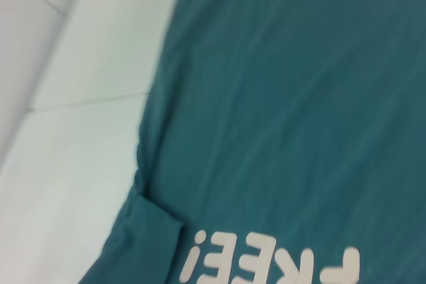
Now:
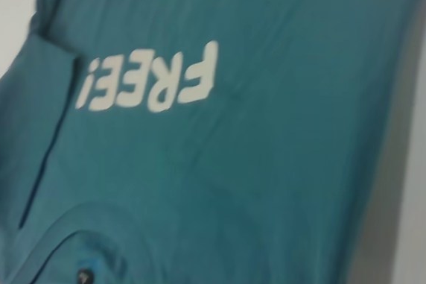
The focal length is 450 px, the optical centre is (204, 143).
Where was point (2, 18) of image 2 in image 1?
[71, 197]
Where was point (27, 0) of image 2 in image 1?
[101, 187]
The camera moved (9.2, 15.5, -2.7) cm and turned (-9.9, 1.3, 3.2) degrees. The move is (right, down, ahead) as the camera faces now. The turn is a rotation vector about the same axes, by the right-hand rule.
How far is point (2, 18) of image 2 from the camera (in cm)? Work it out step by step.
In image 1: (71, 197)
Lens distortion: small
Corrected for the turn = (71, 197) rotated by (9.9, -1.3, -3.2) degrees = (62, 127)
Shift in y = 127 − 18 = 109 px
Pixels from centre = 127 − 143 = -16 px
Depth = (focal length × move down − pixels from centre × move ahead) ÷ shift = (450 × 15.5 − (-16) × (-2.7)) ÷ 109 = (6975 − 43.2) ÷ 109 = 6931.8 ÷ 109 = 63.6 cm
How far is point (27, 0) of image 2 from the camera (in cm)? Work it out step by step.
In image 1: (101, 187)
Lens distortion: small
Corrected for the turn = (101, 187) rotated by (9.9, -1.3, -3.2) degrees = (91, 115)
Shift in y = 115 − 0 = 115 px
Pixels from centre = 115 − 143 = -28 px
Depth = (focal length × move down − pixels from centre × move ahead) ÷ shift = (450 × 15.5 − (-28) × (-2.7)) ÷ 115 = (6975 − 75.6) ÷ 115 = 6899.4 ÷ 115 = 60.0 cm
